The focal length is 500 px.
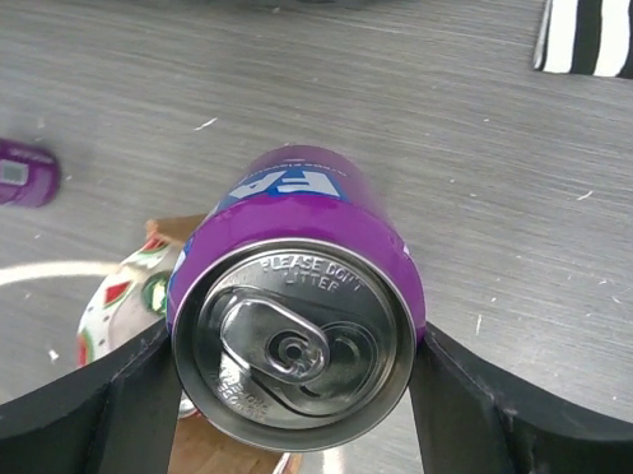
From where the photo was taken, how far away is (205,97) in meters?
0.486

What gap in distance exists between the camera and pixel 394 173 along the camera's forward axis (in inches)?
17.69

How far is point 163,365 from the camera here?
0.118 m

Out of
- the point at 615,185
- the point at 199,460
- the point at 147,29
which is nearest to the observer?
the point at 199,460

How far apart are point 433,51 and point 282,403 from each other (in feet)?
1.308

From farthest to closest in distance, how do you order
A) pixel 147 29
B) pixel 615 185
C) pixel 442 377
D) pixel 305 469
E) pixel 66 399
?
pixel 147 29 → pixel 305 469 → pixel 615 185 → pixel 442 377 → pixel 66 399

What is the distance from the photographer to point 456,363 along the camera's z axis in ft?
0.335

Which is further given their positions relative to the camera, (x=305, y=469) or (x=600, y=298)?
(x=305, y=469)

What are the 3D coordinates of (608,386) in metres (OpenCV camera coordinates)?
(0.242, 0.124, 0.411)

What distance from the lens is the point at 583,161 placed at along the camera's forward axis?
0.419 m

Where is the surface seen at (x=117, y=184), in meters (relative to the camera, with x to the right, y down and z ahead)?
(-0.201, -0.053, 0.504)

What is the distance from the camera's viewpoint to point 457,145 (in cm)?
43.9

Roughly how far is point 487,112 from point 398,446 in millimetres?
304

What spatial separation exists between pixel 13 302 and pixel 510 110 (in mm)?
533

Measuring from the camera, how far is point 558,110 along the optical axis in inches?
16.68

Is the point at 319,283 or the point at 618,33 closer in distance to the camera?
the point at 319,283

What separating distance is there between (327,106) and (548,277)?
0.242m

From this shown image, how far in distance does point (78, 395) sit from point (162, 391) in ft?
0.115

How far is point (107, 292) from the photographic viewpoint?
347mm

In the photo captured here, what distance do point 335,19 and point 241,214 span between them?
395mm

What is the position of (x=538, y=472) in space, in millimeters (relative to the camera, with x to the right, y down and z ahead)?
(28, 30, 62)

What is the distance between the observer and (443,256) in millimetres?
440

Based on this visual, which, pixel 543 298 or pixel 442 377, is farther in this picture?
pixel 543 298
